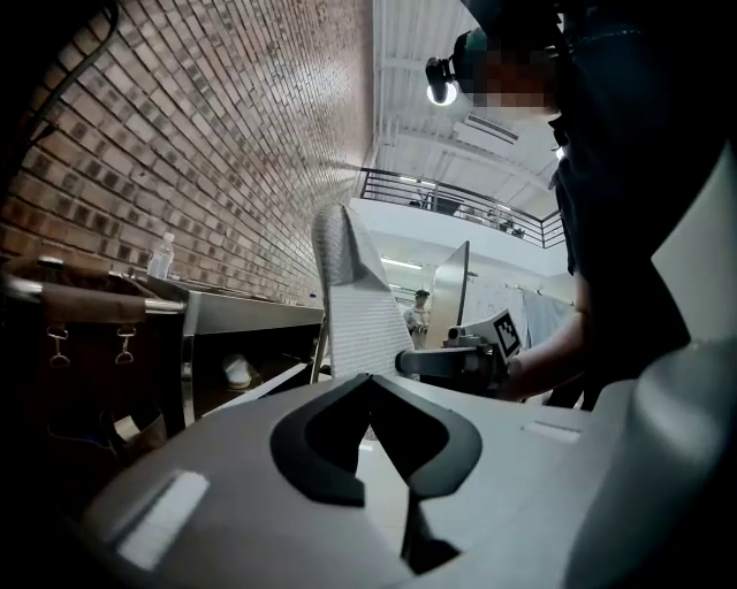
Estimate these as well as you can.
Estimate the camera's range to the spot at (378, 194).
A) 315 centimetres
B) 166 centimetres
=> A
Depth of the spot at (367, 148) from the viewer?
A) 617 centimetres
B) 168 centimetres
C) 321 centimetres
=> C
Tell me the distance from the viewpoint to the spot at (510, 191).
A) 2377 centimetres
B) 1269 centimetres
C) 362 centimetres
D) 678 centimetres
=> C
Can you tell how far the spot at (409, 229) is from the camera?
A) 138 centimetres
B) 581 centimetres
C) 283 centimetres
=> C
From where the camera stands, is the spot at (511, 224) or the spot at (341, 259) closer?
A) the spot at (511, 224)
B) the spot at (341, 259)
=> B
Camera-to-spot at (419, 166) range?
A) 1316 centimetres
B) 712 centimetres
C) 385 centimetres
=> C
